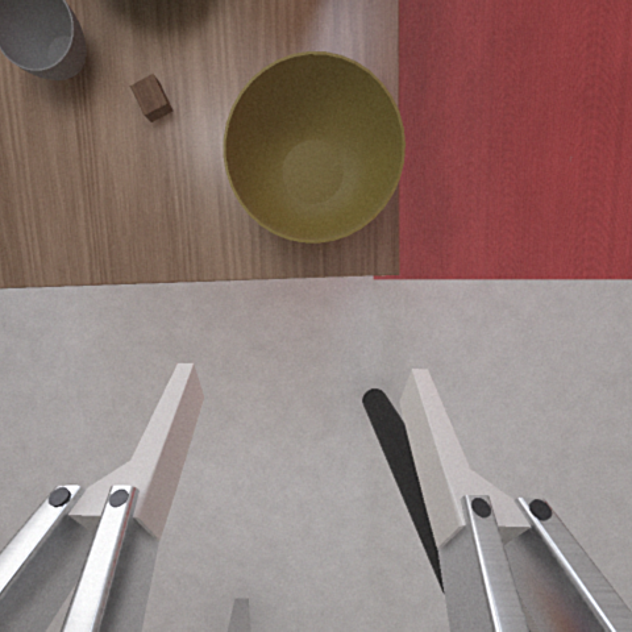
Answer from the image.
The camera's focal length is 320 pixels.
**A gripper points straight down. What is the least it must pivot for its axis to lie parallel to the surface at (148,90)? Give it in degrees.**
90 deg

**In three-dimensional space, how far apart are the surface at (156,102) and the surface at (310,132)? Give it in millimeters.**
194 mm

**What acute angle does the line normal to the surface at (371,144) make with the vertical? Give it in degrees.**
50 deg

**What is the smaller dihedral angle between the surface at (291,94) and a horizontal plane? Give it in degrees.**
58 deg

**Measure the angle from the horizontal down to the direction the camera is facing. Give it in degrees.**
83 deg

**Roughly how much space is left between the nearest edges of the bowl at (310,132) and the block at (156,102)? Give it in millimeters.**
109 mm

